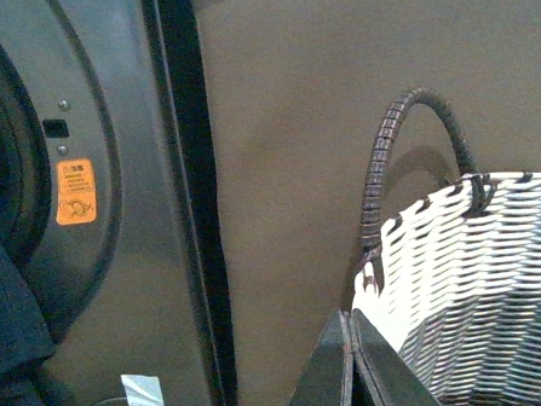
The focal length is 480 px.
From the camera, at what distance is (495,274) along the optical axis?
412 mm

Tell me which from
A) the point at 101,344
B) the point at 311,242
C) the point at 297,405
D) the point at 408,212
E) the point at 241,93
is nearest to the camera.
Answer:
the point at 297,405

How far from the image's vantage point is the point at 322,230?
1.427 ft

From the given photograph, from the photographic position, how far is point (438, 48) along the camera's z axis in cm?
34.8

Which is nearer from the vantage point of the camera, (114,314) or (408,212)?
(408,212)

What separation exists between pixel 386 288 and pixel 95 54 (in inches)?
10.41

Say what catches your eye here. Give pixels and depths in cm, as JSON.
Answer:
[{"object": "wicker basket", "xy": [537, 315], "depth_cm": 43.8}]

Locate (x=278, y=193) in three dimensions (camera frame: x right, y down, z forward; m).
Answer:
(0.008, -0.008, 0.423)

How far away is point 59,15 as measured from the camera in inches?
13.57

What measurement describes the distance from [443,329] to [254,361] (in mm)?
216

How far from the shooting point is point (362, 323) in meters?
0.093

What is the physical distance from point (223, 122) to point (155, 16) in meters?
0.094

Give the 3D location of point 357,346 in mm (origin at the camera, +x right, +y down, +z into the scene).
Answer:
(16, 26, 85)

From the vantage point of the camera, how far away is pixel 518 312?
0.438m

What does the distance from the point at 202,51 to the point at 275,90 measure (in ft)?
0.204

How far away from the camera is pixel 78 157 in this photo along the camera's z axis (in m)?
0.401

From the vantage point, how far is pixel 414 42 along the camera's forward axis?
348 mm

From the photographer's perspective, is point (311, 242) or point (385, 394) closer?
point (385, 394)
